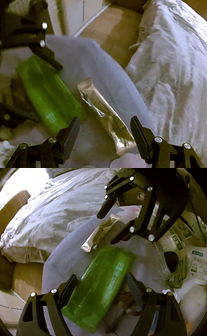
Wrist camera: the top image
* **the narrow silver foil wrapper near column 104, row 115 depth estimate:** 134 mm
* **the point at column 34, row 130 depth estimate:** 124 mm
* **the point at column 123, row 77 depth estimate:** 168 mm
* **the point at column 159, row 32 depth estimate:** 345 mm
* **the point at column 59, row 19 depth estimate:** 641 mm
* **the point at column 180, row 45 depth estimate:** 359 mm
